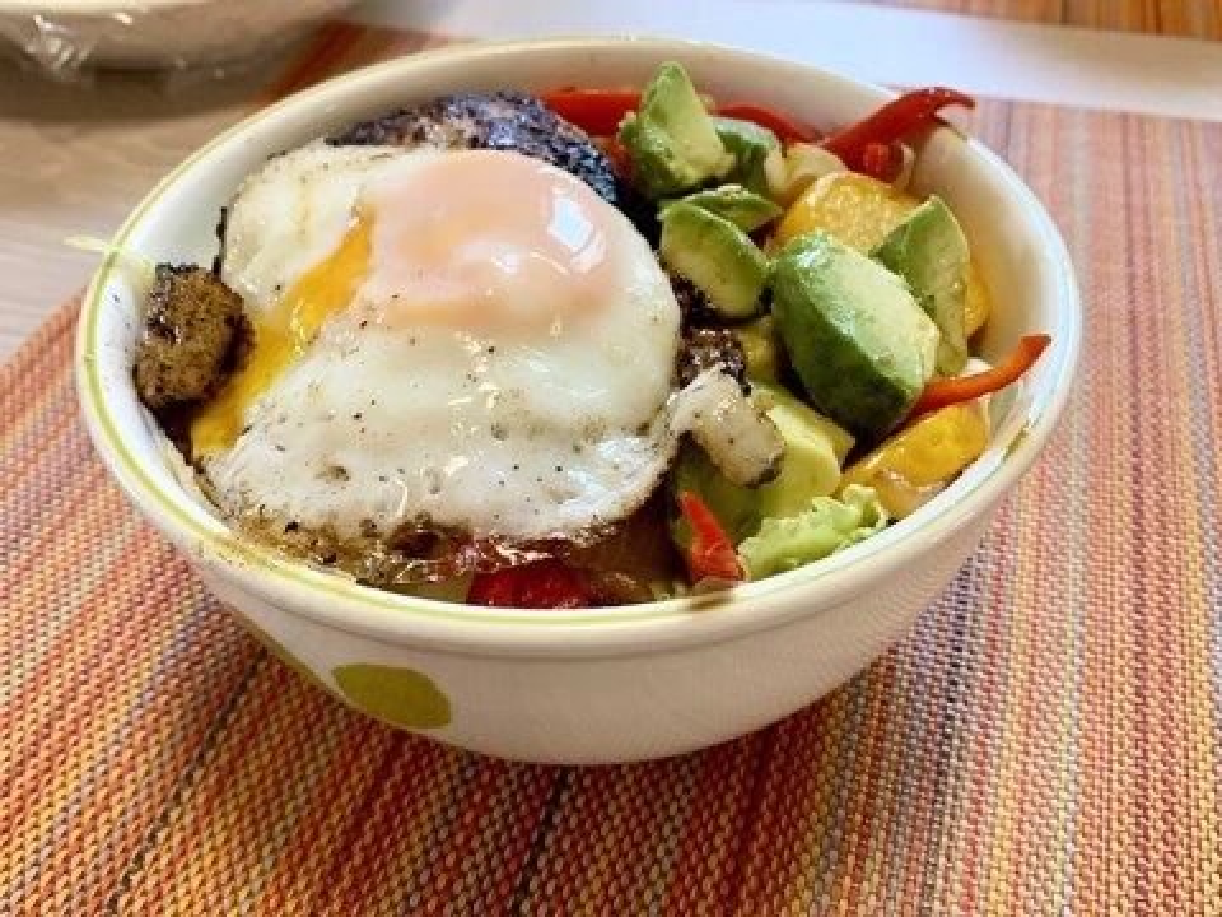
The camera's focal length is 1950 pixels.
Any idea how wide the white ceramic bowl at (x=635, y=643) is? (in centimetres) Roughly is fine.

Around 14 cm

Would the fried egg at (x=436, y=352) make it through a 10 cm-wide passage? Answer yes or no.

Yes

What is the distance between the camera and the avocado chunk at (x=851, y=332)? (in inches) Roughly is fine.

Around 13 in

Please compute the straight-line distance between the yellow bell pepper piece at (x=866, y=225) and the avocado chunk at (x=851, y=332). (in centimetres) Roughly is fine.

Around 5 cm

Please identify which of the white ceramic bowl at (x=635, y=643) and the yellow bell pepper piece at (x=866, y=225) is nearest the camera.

The white ceramic bowl

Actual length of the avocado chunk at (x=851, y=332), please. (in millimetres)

Around 36 mm

